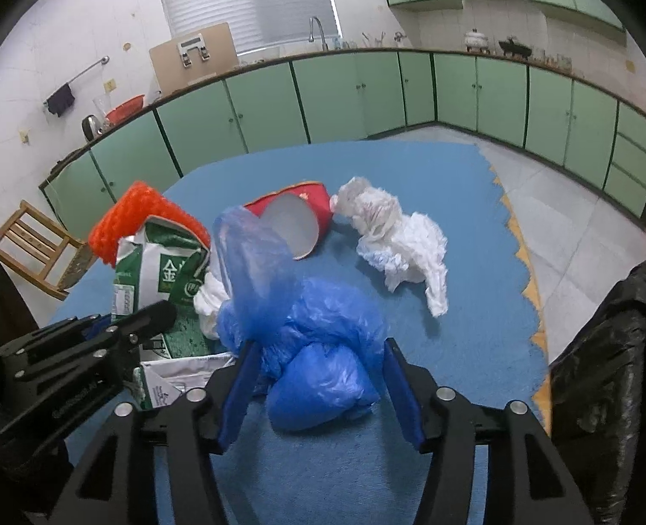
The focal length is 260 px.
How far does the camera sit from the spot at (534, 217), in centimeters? 95.2
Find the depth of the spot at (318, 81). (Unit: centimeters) 146.3
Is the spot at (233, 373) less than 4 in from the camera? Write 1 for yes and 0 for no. 1
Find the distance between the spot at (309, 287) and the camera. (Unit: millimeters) 121
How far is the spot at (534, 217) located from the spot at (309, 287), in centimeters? 134.7
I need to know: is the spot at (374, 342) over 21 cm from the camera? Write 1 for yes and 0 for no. 0
